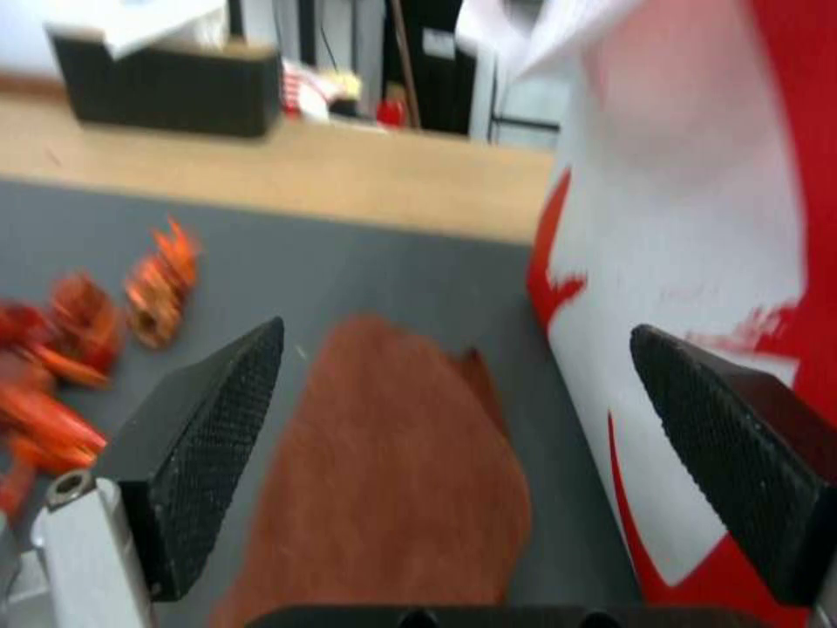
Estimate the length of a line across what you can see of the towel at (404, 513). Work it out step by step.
Physical span ≈ 11.5 cm
Endpoints: (272, 462), (516, 557)
Apparent span = √((516 - 272)² + (557 - 462)²) = 262 px
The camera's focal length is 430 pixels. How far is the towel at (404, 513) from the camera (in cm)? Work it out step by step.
Depth = focal length × physical span / apparent span = 430 × 11.5 / 262 = 18.9 cm
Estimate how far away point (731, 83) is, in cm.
12.6
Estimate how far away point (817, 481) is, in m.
0.067
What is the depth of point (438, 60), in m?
2.466
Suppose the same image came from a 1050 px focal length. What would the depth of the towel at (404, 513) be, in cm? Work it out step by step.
Depth = focal length × physical span / apparent span = 1050 × 11.5 / 262 = 46.1 cm
